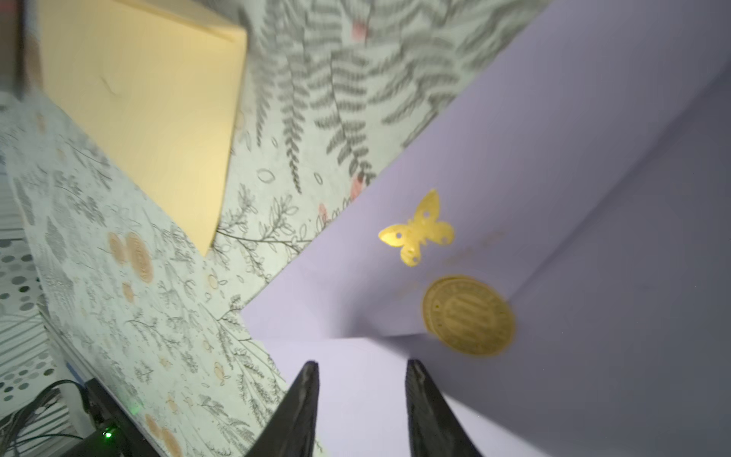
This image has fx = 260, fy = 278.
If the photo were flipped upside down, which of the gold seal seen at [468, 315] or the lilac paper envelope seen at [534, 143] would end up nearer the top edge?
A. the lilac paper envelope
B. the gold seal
B
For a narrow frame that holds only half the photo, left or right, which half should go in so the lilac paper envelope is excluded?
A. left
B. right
A
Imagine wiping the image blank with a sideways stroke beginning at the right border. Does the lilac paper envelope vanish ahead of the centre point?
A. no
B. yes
B
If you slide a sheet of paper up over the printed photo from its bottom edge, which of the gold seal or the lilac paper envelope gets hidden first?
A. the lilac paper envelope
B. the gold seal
B
